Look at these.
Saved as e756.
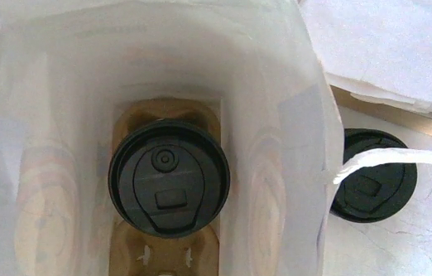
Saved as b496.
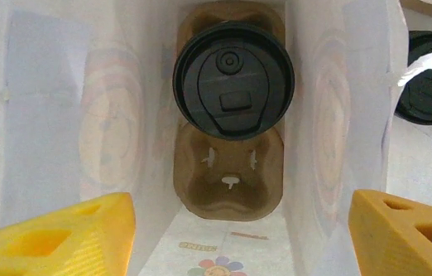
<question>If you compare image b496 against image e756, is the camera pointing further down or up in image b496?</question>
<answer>down</answer>
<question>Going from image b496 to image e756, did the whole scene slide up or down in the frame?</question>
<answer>down</answer>
